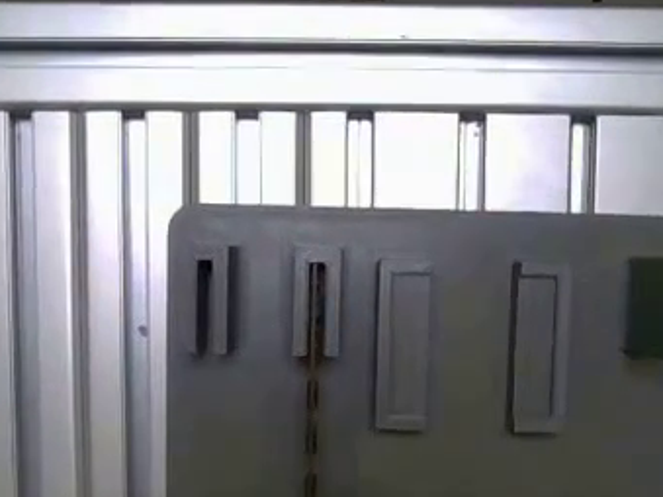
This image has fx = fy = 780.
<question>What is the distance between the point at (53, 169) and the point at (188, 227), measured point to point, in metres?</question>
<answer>It comes to 0.054 metres.</answer>
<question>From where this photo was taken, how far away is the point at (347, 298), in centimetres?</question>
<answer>26.6 centimetres.</answer>
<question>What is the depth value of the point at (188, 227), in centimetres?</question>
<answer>That's 26.7 centimetres.</answer>
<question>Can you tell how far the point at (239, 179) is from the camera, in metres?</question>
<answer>Roughly 0.277 metres.</answer>
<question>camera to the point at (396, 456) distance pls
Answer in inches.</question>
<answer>10.5 inches or so.</answer>
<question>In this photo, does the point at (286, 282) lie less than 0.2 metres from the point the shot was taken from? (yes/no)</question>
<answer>no</answer>
